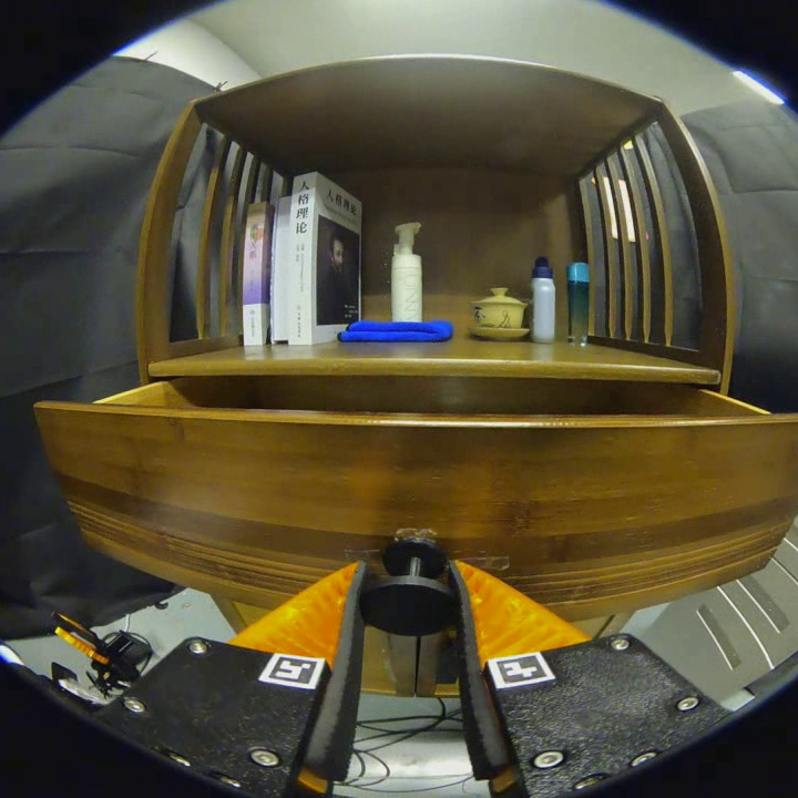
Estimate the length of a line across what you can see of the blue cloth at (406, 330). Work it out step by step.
Physical size ≈ 14.5 cm
Endpoints: (340, 331), (452, 330)
Apparent size = √((452 − 340)² + (331 − 330)²) = 112 px
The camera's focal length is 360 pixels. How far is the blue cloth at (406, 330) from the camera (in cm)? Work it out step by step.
Distance from the camera = focal length × physical size ÷ apparent size = 360 × 14.5 ÷ 112 = 46.6 cm
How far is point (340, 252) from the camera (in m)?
0.462
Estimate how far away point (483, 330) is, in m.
0.472
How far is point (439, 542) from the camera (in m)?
0.138
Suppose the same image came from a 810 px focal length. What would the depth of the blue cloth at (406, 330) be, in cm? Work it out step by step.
Distance from the camera = focal length × physical size ÷ apparent size = 810 × 14.5 ÷ 112 = 104.9 cm
